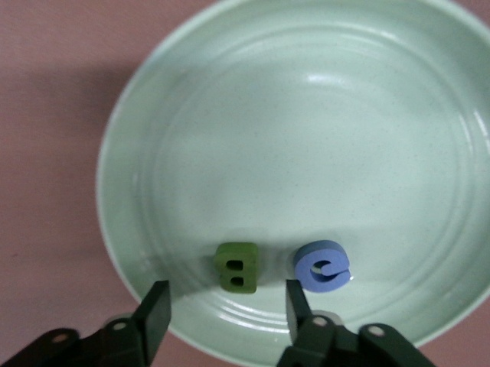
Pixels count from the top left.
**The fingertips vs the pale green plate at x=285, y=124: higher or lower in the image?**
The fingertips are lower in the image.

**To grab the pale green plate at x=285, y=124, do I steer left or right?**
Right, I think.

